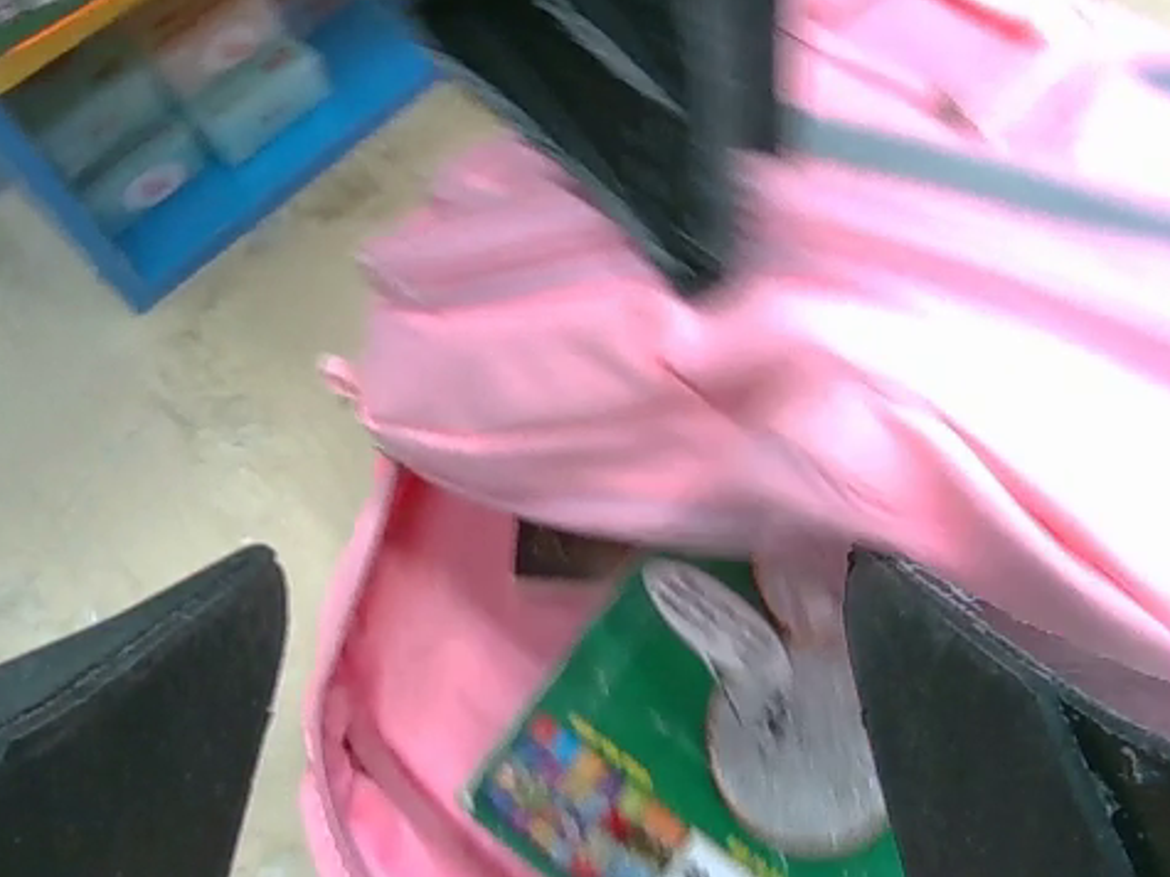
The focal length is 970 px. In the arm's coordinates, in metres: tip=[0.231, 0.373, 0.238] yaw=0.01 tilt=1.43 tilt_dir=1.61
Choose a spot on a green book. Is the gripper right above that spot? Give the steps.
Green book: at (685, 779)
Going straight down, the gripper lands at: (644, 773)
Error right in the picture ≈ 0.011 m
Error up in the picture ≈ -0.002 m
Picture right, in the arm's axes = (cos(yaw), sin(yaw)) = (cos(0.01), sin(0.01)) = (1.000, 0.010)
Picture up, in the arm's axes = (-sin(yaw), cos(yaw)) = (-0.010, 1.000)
Move = error right * picture right + error up * picture up = 0.011 * (1.000, 0.010) + (-0.002) * (-0.010, 1.000) = (0.011, -0.002) m
Goal = tip + move = (0.231, 0.373) + (0.011, -0.002) = (0.242, 0.371) m
Distance to move = sqrt(0.011^2 + (-0.002)^2) = 0.011 m
Lined up (within 0.02 m)? 0.011 < 0.02, so yes
